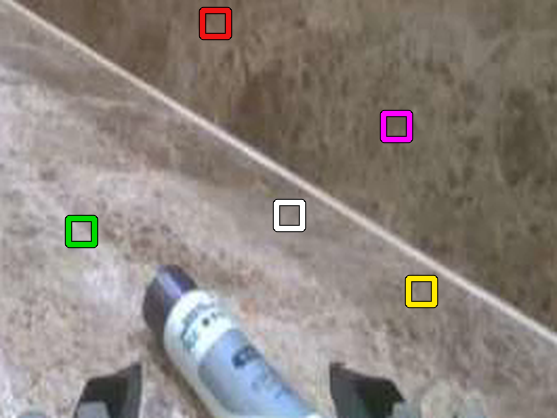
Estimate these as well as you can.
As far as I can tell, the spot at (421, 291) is 30.6 cm from the camera.
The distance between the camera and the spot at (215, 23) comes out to 36.4 cm.
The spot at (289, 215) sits 33.1 cm from the camera.
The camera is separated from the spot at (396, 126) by 31.7 cm.
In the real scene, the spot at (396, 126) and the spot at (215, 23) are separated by 10.9 cm, point to point.
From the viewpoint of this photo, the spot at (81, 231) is 29.4 cm away.
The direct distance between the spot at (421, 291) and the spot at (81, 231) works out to 15.0 cm.
